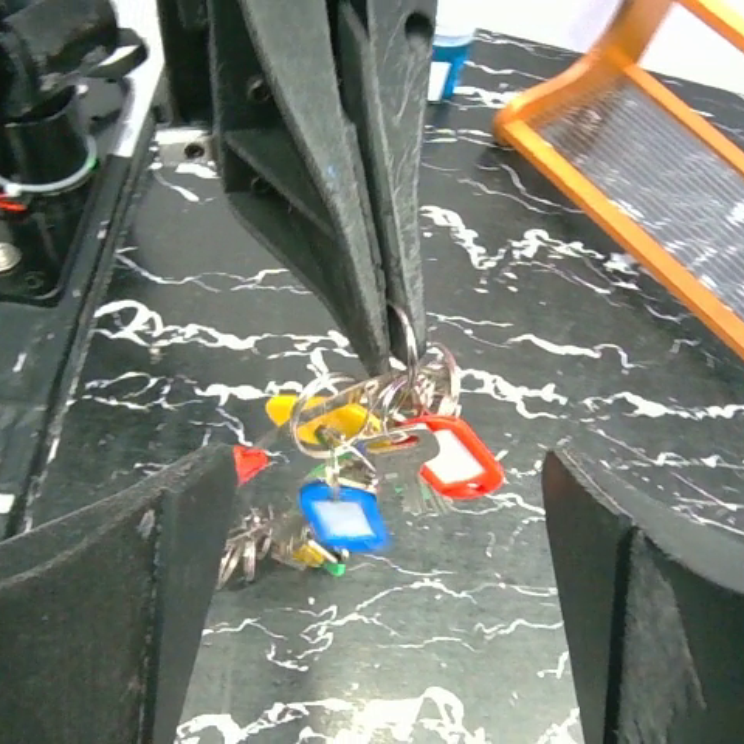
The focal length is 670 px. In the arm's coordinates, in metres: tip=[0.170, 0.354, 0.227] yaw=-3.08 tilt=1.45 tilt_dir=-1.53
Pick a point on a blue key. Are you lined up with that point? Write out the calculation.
Blue key: at (344, 518)
Where the gripper would land, going straight down: (353, 528)
Gap right in the picture: about -0.003 m
Gap up in the picture: about 0.003 m
Picture right, in the arm's axes = (cos(yaw), sin(yaw)) = (cos(-3.08), sin(-3.08)) = (-0.998, -0.062)
Picture up, in the arm's axes = (-sin(yaw), cos(yaw)) = (0.062, -0.998)
Move = gap right * picture right + gap up * picture up = -0.003 * (-0.998, -0.062) + 0.003 * (0.062, -0.998) = (0.003, -0.003) m
Goal = tip + move = (0.170, 0.354) + (0.003, -0.003) = (0.173, 0.351) m
Length of the move = sqrt(0.003^2 + (-0.003)^2) = 0.004 m
Lined up (within 0.02 m)? 0.004 < 0.02, so yes
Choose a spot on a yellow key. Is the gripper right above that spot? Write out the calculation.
Yellow key: at (349, 417)
Where the gripper would land, going straight down: (353, 528)
Gap right in the picture: about -0.007 m
Gap up in the picture: about 0.020 m
Picture right, in the arm's axes = (cos(yaw), sin(yaw)) = (cos(-3.08), sin(-3.08)) = (-0.998, -0.062)
Picture up, in the arm's axes = (-sin(yaw), cos(yaw)) = (0.062, -0.998)
Move = gap right * picture right + gap up * picture up = -0.007 * (-0.998, -0.062) + 0.020 * (0.062, -0.998) = (0.008, -0.020) m
Goal = tip + move = (0.170, 0.354) + (0.008, -0.020) = (0.178, 0.334) m
Length of the move = sqrt(0.008^2 + (-0.020)^2) = 0.022 m
Lined up (within 0.02 m)? 0.022 >= 0.02, so no
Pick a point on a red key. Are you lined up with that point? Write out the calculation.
Red key: at (462, 473)
Where the gripper would land, going straight down: (353, 528)
Gap right in the picture: about 0.024 m
Gap up in the picture: about 0.009 m
Picture right, in the arm's axes = (cos(yaw), sin(yaw)) = (cos(-3.08), sin(-3.08)) = (-0.998, -0.062)
Picture up, in the arm's axes = (-sin(yaw), cos(yaw)) = (0.062, -0.998)
Move = gap right * picture right + gap up * picture up = 0.024 * (-0.998, -0.062) + 0.009 * (0.062, -0.998) = (-0.023, -0.010) m
Goal = tip + move = (0.170, 0.354) + (-0.023, -0.010) = (0.147, 0.344) m
Length of the move = sqrt((-0.023)^2 + (-0.010)^2) = 0.025 m
Lined up (within 0.02 m)? 0.025 >= 0.02, so no
